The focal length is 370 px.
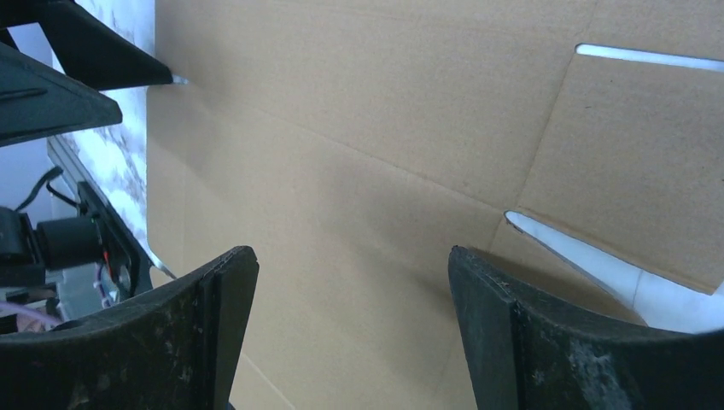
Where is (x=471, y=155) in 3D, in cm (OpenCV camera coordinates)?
(4.1, -2.0, 14.3)

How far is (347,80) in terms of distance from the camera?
176 millimetres

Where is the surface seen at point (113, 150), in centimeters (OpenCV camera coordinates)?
(-28.6, -6.4, 41.8)

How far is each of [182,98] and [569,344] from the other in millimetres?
305

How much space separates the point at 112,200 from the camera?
0.45 metres

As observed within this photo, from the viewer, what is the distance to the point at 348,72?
0.573ft

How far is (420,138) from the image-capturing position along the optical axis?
15.6 cm

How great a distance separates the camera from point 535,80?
12.3cm

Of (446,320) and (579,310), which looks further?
(446,320)

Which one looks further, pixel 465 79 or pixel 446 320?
pixel 446 320

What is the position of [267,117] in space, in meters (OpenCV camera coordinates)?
(-0.057, -0.053, 0.220)

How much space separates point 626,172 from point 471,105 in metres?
0.06

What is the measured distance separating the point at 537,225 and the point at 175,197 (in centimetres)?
30.1

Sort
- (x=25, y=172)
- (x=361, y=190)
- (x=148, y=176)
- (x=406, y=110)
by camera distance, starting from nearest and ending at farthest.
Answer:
(x=406, y=110)
(x=361, y=190)
(x=148, y=176)
(x=25, y=172)

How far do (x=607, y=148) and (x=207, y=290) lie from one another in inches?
5.00

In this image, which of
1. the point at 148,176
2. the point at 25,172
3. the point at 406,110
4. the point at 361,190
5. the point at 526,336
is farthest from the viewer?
the point at 25,172

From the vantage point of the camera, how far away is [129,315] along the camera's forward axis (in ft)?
0.26

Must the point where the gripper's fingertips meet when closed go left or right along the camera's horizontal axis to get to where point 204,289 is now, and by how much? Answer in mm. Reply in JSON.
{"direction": "left", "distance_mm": 39}

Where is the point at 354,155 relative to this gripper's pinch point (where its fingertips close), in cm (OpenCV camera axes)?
(0.1, -4.4, 3.2)

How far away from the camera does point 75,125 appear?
209mm

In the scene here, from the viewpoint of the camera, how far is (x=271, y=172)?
0.23m

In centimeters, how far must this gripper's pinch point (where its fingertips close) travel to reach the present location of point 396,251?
3.2

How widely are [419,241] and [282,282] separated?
11.3cm

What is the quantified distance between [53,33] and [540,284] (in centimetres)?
35.0

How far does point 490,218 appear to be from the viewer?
0.465 ft

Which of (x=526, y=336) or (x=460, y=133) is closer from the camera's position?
(x=526, y=336)

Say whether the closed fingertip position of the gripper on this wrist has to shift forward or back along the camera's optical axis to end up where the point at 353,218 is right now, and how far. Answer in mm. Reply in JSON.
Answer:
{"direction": "forward", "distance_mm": 40}
